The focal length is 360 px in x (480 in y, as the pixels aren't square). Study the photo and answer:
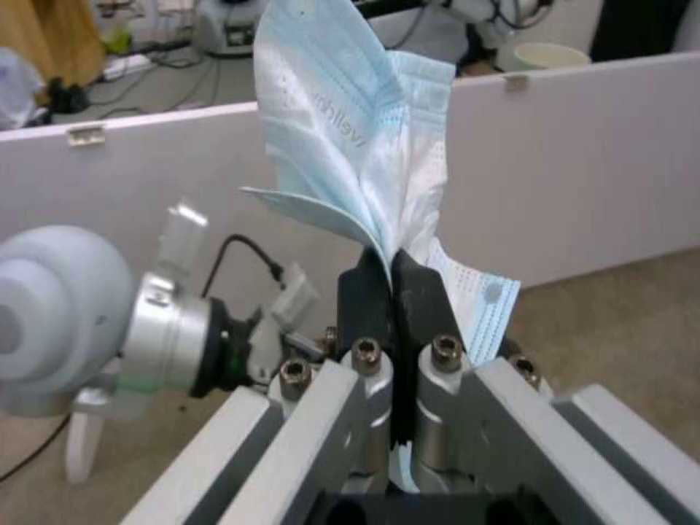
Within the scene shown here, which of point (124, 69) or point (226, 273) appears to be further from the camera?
point (124, 69)

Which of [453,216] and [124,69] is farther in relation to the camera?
[124,69]

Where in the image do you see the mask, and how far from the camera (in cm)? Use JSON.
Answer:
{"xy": [351, 139], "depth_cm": 13.3}

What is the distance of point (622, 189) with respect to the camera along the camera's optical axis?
0.807 m

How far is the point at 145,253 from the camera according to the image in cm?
59.3

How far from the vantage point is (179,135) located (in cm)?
52.5

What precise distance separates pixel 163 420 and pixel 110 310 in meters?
0.515

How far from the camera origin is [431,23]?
3.079 ft

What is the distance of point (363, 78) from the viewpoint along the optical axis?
13.4 cm

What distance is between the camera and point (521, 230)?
78.9cm

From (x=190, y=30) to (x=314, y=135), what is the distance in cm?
278.8

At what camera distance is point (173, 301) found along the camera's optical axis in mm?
293

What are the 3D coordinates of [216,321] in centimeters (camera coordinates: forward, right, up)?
(30.2, -11.6, -3.7)

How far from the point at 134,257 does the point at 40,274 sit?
38.5 cm

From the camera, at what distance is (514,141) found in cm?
67.8

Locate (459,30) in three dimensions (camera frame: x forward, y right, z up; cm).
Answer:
(100.1, 30.1, 49.2)

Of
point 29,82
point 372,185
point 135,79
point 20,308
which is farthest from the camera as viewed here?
point 135,79

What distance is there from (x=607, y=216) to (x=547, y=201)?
19.5 centimetres
